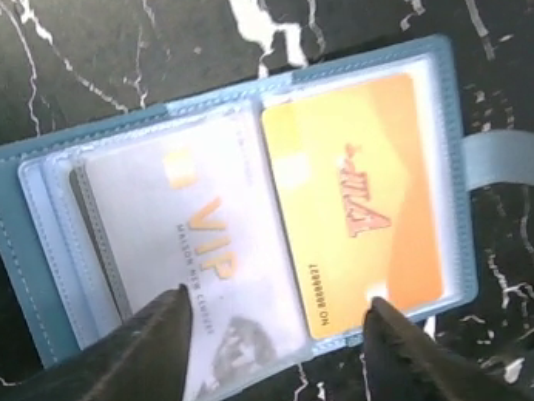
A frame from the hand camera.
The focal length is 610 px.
Horizontally, the gold credit card at pixel (346, 145) is offset from the gripper to the right.
Projected onto the approach axis, the distance from the fingertips to the gold credit card at pixel (346, 145) comes to 2.8 inches.
